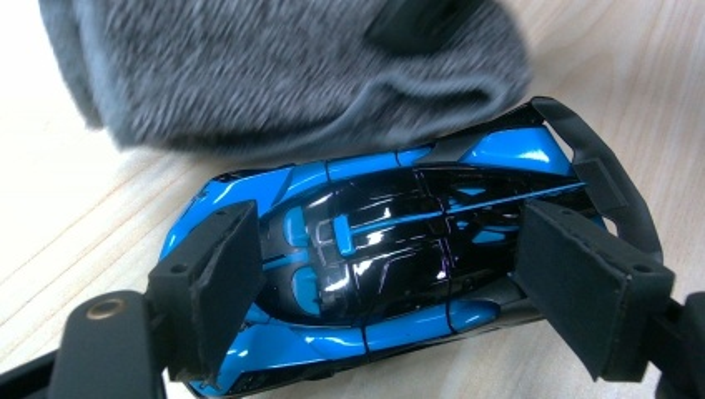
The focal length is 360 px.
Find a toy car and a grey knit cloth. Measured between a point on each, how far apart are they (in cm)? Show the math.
Toy car: at (389, 226), depth ≈ 10.1 cm
Grey knit cloth: at (253, 78), depth ≈ 10.8 cm
Difference across the image ≈ 5.9 cm
Depth difference = 10.8 − 10.1 = 0.7 cm
Distance = √(difference across the image² + depth difference²) = √(5.9² + 0.7²) = 5.9 cm
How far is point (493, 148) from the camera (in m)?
0.12
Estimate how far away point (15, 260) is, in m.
0.13
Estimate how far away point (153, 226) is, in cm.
13.7
